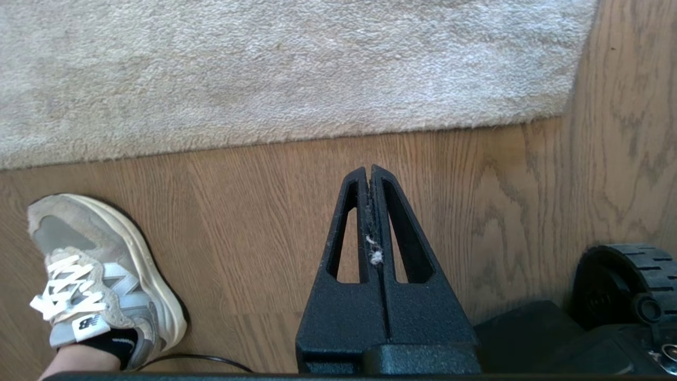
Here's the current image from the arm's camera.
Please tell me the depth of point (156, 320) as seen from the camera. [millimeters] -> 517 mm.
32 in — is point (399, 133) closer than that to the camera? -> Yes.
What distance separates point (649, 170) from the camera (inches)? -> 17 in.
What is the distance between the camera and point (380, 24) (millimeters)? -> 374 mm.
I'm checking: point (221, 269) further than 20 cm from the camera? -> Yes.
